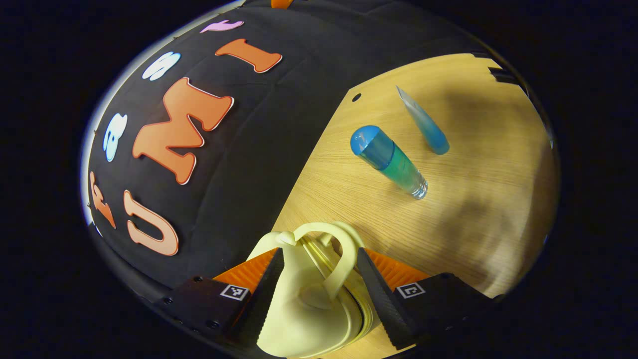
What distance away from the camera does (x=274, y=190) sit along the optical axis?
26.81 inches

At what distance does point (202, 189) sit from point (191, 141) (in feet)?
0.732

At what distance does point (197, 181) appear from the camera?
19.87 inches

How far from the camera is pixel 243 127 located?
0.576m

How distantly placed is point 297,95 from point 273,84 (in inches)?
5.00

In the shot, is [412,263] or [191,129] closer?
[412,263]

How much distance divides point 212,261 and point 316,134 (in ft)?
2.831

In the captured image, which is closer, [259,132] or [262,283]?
[262,283]

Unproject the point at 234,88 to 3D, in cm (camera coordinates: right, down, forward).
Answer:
(-36.4, -46.8, 50.2)

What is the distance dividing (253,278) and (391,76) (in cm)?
70.6

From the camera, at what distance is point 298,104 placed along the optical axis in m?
0.644

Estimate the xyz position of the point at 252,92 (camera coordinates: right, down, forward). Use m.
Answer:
(-0.290, -0.454, 0.553)

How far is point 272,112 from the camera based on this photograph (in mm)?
623

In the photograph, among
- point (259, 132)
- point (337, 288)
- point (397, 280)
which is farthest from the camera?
point (259, 132)

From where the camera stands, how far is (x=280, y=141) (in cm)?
66.7

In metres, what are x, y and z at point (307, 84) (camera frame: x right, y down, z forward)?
(-0.048, -0.493, 0.572)

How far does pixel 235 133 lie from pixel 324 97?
431mm

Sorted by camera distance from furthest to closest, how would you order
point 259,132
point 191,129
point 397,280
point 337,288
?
point 259,132
point 191,129
point 337,288
point 397,280

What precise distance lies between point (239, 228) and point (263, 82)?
2.418 ft

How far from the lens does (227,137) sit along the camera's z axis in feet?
1.801

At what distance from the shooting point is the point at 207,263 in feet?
1.724

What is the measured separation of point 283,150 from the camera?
68.1cm

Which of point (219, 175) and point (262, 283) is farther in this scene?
point (219, 175)
